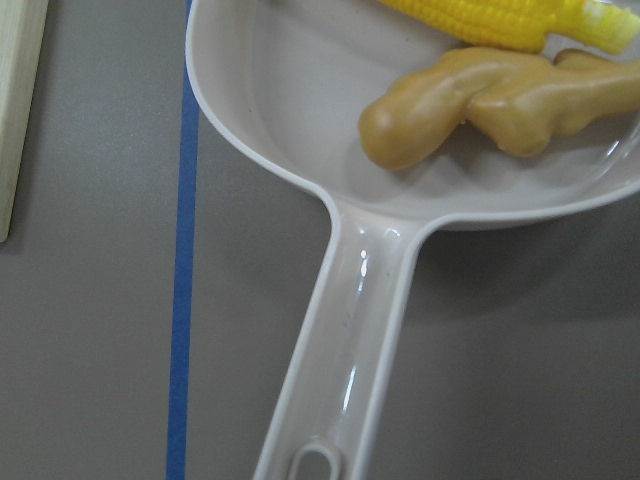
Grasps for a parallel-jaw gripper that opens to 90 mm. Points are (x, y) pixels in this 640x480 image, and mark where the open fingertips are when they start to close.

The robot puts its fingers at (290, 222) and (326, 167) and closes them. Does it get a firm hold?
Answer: Yes

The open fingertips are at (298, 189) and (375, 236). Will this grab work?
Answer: No

